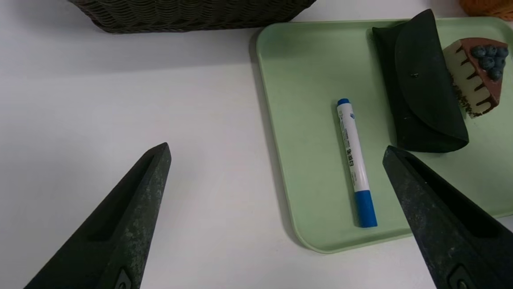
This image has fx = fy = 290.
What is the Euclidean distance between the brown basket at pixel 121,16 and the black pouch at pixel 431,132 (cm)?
35.1 centimetres.
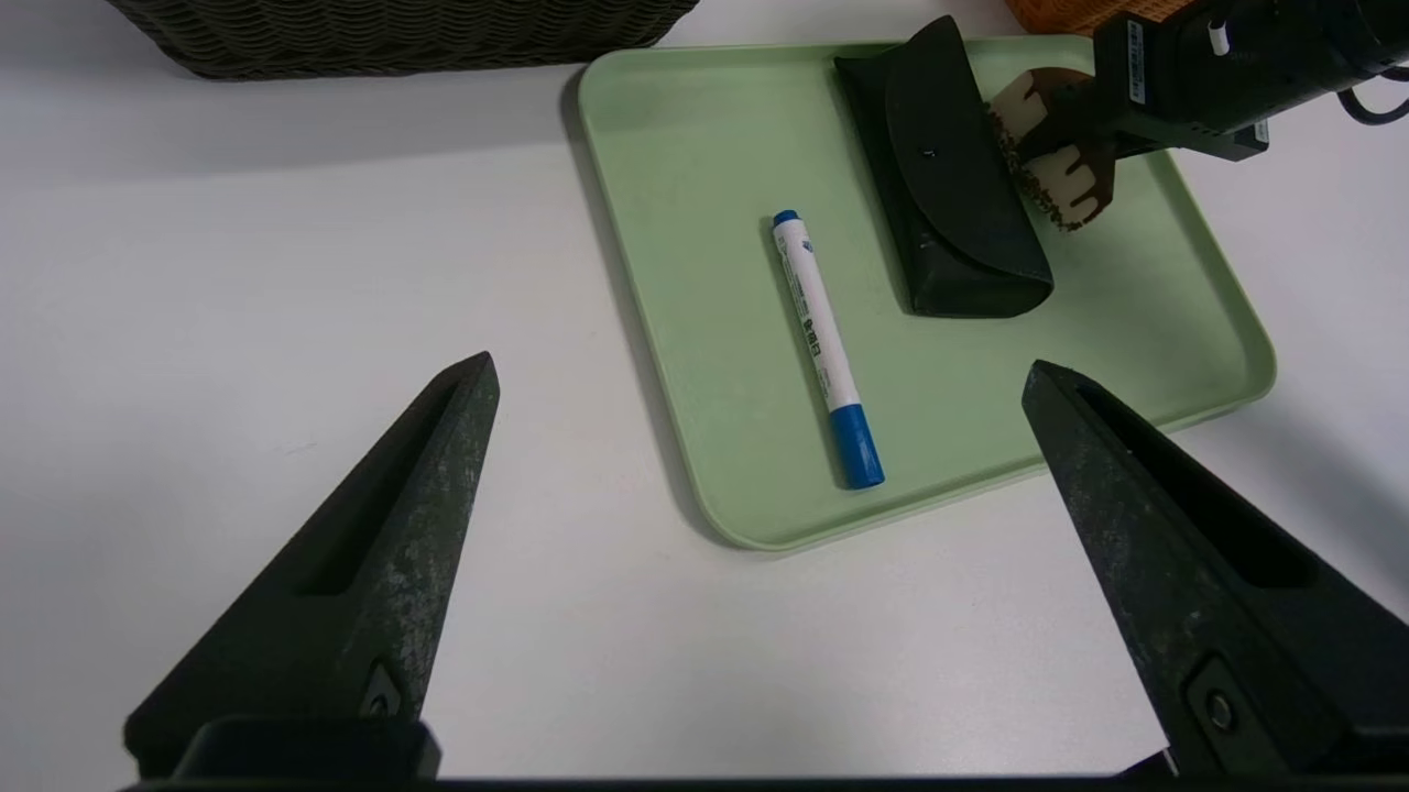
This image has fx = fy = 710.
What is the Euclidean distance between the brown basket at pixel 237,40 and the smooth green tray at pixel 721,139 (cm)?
22.4 centimetres.
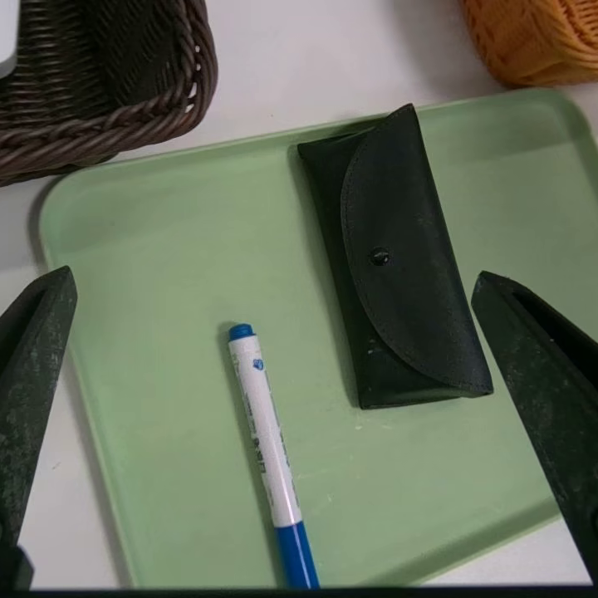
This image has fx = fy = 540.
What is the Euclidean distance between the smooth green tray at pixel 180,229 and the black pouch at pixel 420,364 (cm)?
15.4 centimetres.
